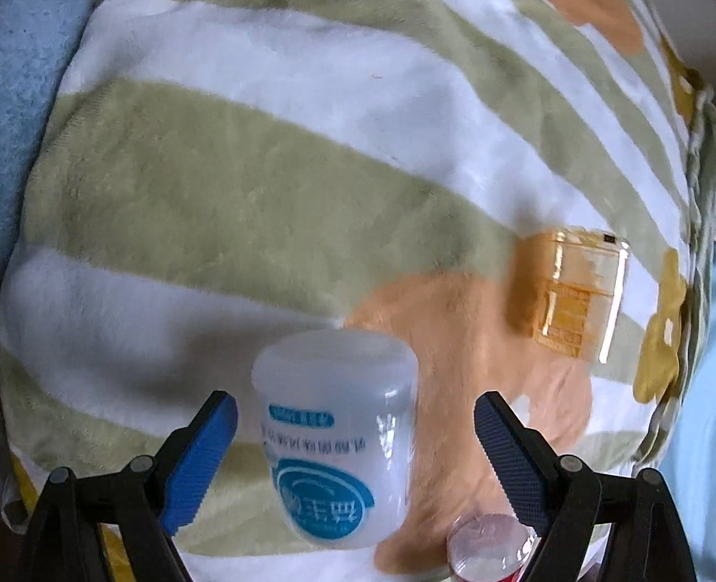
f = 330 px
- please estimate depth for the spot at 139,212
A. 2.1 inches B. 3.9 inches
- B. 3.9 inches
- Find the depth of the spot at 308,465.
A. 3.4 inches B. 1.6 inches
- A. 3.4 inches
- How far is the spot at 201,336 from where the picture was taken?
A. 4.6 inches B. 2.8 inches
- A. 4.6 inches
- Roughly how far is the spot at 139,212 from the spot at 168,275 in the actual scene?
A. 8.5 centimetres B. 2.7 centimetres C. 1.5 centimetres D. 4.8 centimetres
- B. 2.7 centimetres
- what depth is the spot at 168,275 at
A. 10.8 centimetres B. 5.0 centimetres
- A. 10.8 centimetres
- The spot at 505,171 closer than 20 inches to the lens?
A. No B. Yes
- B. Yes
